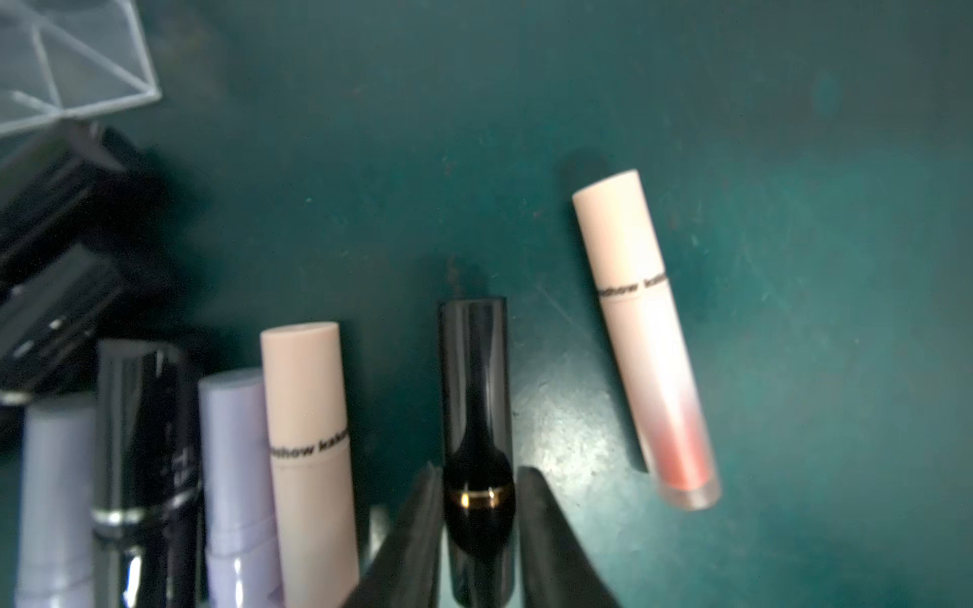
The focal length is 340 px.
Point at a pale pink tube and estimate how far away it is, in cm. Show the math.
Position in the image: (609, 203)
Opposite edges: (604, 179), (693, 510)
Span in pixels = sqrt((693 - 604)^2 + (510 - 179)^2) = 343 px
True span: about 9.6 cm
Distance from the camera = focal length * true span / span in pixels = 340 * 9.6 / 343 = 9.5 cm
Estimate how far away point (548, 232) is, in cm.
10.6
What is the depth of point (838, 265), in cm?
11.7
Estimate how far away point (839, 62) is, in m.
0.114
